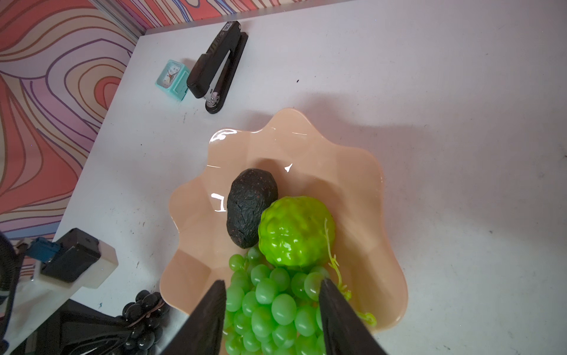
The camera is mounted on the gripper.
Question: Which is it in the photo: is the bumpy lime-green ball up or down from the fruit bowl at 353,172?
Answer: Down.

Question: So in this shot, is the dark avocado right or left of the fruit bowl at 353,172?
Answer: Left.

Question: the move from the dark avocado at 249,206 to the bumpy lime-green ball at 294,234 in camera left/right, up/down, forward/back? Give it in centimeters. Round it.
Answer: Right: 4 cm; down: 2 cm; back: 4 cm.

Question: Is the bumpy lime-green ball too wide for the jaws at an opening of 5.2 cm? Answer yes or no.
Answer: Yes.

